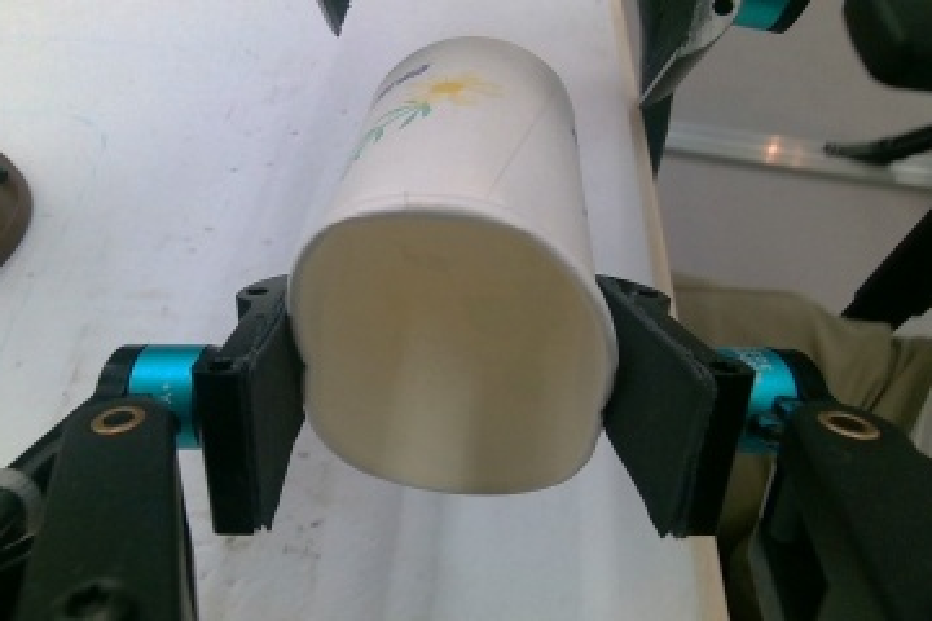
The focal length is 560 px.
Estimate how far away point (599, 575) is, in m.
0.206
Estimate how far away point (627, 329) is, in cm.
8.6
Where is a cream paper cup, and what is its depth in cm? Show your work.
Position in the image: (451, 316)
Endpoints: (291, 297), (590, 248)
Size in the image = sqrt((590 - 291)^2 + (297 - 248)^2) = 303 px
Physical size: about 4.6 cm
Depth = focal length * physical size / size in the image = 560 * 4.6 / 303 = 8.5 cm
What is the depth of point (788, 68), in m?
1.090
